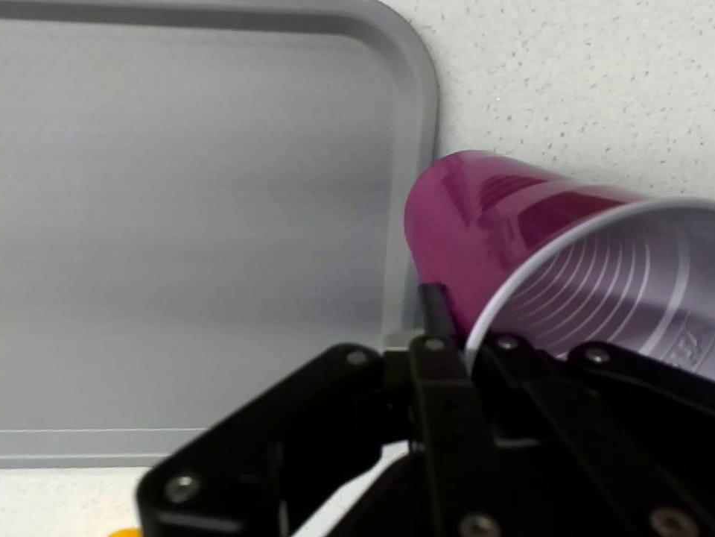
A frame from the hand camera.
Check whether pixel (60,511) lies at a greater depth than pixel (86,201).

yes

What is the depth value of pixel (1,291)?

33.3 centimeters

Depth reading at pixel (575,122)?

32.4 centimeters

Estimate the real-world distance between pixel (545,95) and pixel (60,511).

45.1 centimeters

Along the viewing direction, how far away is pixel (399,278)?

34.9 centimeters

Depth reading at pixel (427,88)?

29.2 centimeters

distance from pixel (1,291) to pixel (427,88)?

28.5 centimeters

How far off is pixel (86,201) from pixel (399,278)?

19.4 centimeters

